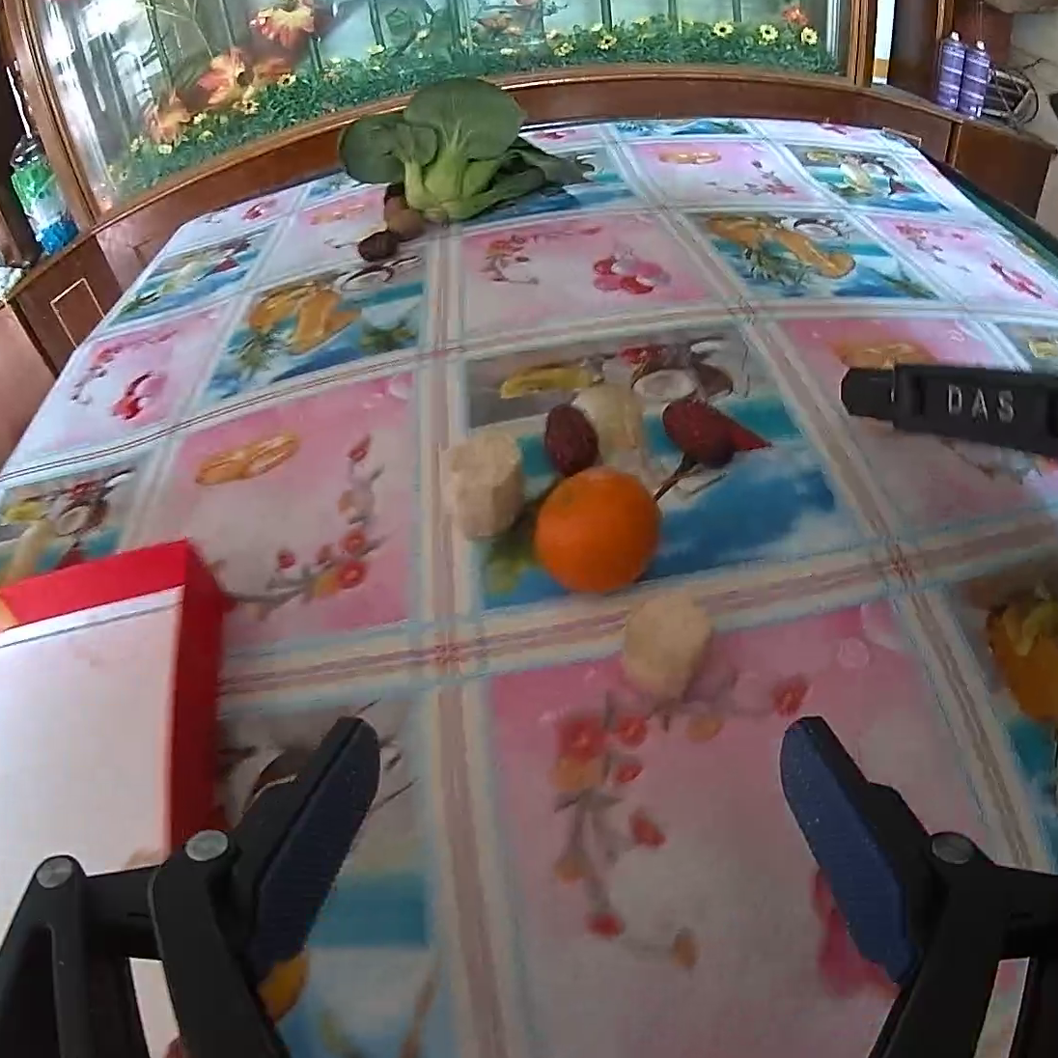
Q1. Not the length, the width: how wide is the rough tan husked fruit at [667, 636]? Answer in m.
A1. About 0.021 meters across.

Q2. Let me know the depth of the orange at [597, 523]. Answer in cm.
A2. Looks like 14.6 centimeters.

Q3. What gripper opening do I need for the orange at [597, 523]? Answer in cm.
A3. It's about 3.1 centimeters across.

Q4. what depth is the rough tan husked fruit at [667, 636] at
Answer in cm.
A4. 14.2 centimeters.

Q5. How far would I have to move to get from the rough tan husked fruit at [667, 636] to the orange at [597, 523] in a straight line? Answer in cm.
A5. Just about 3.3 centimeters.

